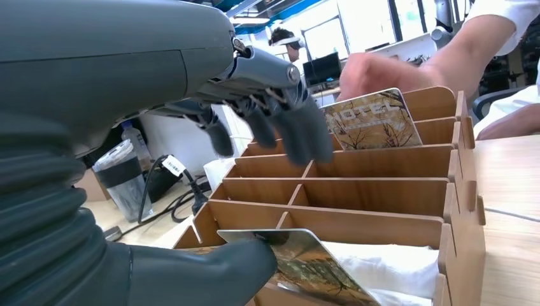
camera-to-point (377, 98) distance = 159 mm
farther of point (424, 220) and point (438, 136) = Point (438, 136)
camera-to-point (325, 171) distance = 216 mm
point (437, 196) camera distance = 149 mm
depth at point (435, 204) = 152 mm
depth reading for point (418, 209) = 158 mm
